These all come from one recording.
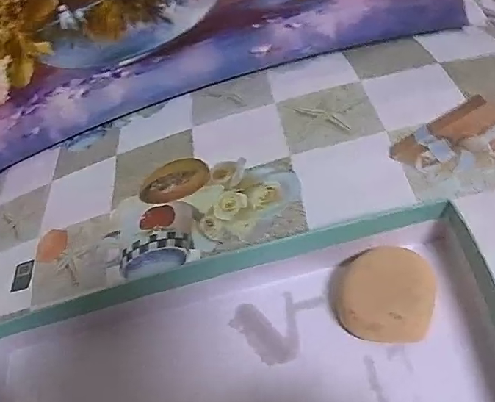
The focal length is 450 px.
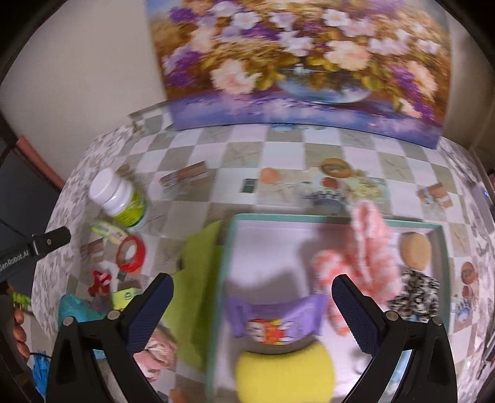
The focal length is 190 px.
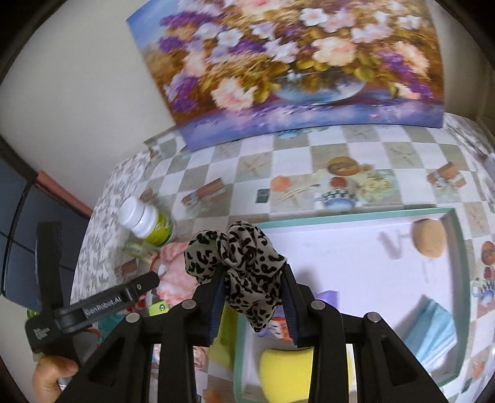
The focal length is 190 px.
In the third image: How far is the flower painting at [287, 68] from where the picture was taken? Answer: About 241 millimetres.
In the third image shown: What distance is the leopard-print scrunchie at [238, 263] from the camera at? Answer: About 107 millimetres.
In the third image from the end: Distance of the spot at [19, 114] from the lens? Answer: About 379 millimetres.
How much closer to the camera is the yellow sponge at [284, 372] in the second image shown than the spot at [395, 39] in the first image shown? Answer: 222 millimetres.
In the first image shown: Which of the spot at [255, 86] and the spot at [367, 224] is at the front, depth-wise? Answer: The spot at [367, 224].
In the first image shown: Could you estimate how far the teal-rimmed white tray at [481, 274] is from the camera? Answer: About 186 millimetres.
